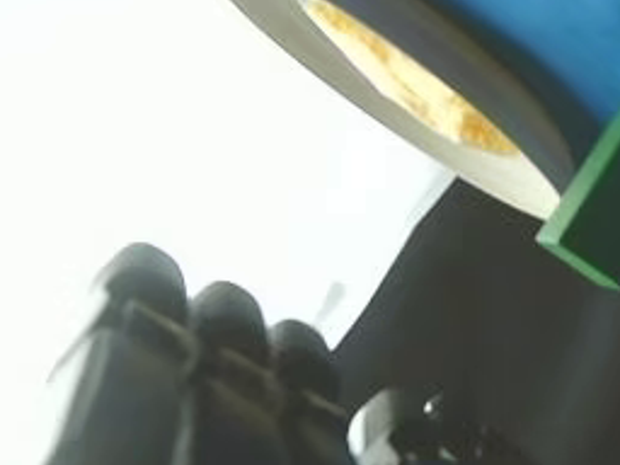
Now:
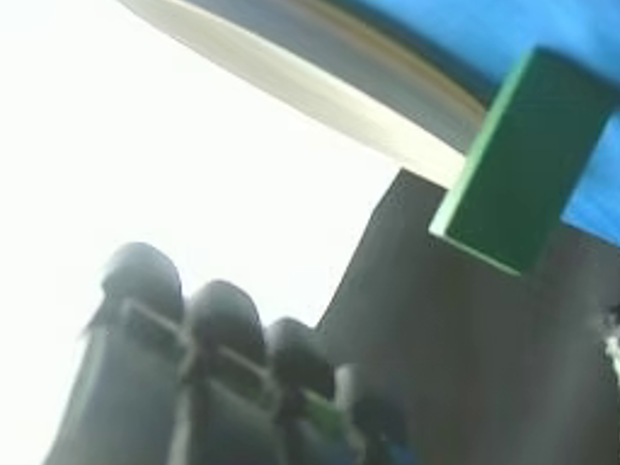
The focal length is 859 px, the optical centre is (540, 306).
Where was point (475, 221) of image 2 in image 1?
[582, 234]
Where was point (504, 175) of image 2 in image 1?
[612, 196]
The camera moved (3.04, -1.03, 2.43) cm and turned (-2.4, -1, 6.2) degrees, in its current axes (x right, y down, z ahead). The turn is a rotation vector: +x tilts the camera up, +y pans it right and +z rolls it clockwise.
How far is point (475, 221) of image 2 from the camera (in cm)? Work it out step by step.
Same point in image 1: (582, 234)
Lens distortion: small
Without the rotation = (582, 234) rotated by (2.4, 1, -6.2) degrees = (587, 193)
Disparity in x = 587 - 475 = 112 px
Pixels from centre = 587 - 540 = 47 px
Depth = (focal length * move right - pixels from centre * move ahead) / disparity = (859 * 3.04 - 47 * 2.43) / 112 = (2611.36 - 114.21) / 112 = 2497.15 / 112 = 22.3 cm
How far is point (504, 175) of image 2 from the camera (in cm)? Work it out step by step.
Same point in image 1: (612, 196)
Lens distortion: small
Without the rotation = (612, 196) rotated by (2.4, 1, -6.2) degrees = (613, 151)
Disparity in x = 613 - 504 = 109 px
Pixels from centre = 613 - 540 = 73 px
Depth = (focal length * move right - pixels from centre * move ahead) / disparity = (859 * 3.04 - 73 * 2.43) / 109 = (2611.36 - 177.39) / 109 = 2433.97 / 109 = 22.3 cm
